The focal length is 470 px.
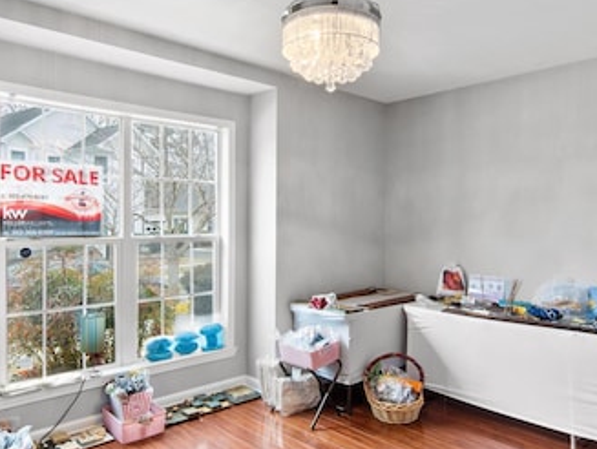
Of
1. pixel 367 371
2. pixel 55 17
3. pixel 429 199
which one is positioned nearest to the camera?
pixel 55 17

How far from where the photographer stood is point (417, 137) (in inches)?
176

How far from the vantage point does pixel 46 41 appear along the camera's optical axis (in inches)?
109

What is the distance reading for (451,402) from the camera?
12.5 ft

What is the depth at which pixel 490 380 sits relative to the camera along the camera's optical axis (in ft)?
11.0

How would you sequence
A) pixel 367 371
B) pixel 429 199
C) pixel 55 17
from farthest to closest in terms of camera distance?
pixel 429 199
pixel 367 371
pixel 55 17

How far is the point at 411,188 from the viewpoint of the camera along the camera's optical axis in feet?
14.8

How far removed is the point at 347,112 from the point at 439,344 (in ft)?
7.16

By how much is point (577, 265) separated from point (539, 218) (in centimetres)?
43

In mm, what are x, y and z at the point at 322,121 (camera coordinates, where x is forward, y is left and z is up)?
(4145, -210, 924)

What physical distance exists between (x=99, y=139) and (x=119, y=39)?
2.36 feet

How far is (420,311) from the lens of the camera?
146 inches

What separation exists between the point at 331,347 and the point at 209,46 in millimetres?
2295

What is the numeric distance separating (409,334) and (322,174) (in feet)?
4.99

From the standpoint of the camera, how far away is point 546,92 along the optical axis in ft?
11.9

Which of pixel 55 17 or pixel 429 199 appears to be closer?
pixel 55 17

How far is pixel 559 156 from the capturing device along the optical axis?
3589 millimetres

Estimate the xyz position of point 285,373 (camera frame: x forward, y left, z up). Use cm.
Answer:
(361, 10, -111)

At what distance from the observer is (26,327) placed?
2980 mm

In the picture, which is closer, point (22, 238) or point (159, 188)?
point (22, 238)

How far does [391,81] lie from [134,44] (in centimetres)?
210

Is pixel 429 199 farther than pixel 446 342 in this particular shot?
Yes

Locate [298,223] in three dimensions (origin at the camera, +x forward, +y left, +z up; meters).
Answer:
(3.96, 0.00, 0.02)
